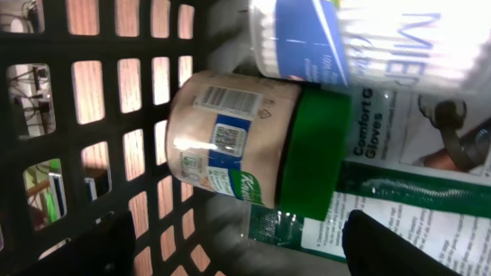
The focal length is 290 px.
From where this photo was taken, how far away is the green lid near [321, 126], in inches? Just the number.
4.9

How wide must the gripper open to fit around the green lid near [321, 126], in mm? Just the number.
22

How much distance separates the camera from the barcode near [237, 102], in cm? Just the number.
13.7

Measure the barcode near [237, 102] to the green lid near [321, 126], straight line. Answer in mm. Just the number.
39

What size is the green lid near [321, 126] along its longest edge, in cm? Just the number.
5.8

